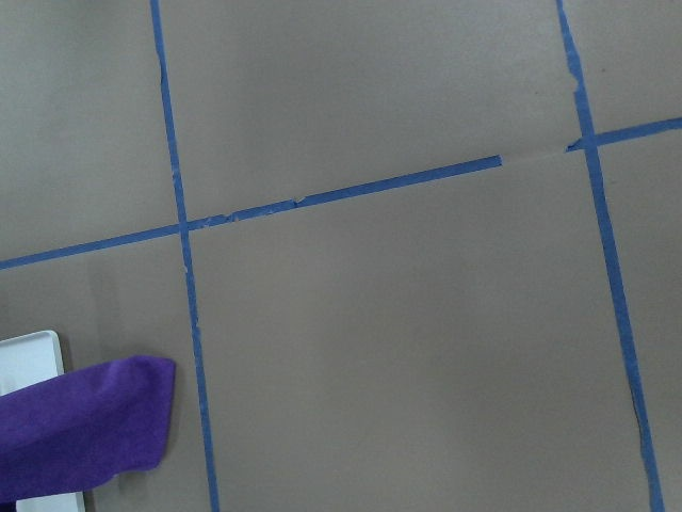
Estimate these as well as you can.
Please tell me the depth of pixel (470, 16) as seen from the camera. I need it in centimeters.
44.7 cm
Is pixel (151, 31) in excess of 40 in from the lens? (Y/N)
N
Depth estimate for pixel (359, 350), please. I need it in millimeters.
461 mm
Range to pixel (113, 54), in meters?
0.556 m
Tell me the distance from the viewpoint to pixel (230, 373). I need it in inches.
19.6 in
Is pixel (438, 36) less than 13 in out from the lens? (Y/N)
N
